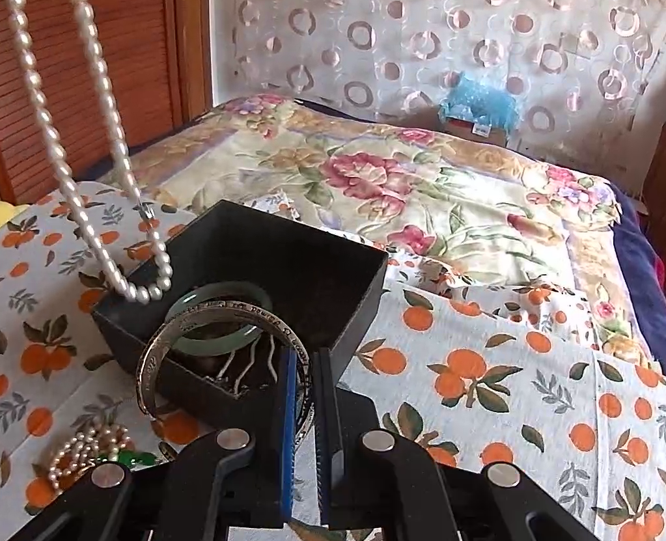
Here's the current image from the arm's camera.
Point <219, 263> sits 289 mm from the camera.
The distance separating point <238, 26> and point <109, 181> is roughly 1580 mm.
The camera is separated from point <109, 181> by 828 mm.
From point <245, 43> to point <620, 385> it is 2297 mm.
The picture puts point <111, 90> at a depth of 943 mm.
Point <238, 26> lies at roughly 1902 mm from the camera.
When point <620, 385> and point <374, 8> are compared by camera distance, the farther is point <374, 8>.
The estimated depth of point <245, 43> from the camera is 1954 mm.
